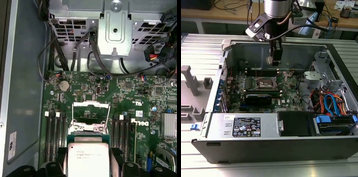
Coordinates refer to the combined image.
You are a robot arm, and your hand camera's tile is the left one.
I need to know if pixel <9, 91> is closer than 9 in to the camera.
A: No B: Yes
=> B
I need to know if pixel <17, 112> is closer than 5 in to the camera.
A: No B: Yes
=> A
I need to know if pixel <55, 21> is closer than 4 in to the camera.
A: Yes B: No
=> B
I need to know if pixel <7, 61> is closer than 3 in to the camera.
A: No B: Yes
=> A
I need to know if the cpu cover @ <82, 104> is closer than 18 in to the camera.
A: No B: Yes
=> B
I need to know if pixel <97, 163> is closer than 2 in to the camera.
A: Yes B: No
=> B
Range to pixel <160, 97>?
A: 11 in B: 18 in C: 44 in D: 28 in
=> A
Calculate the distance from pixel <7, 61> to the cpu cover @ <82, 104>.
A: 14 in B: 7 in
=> B
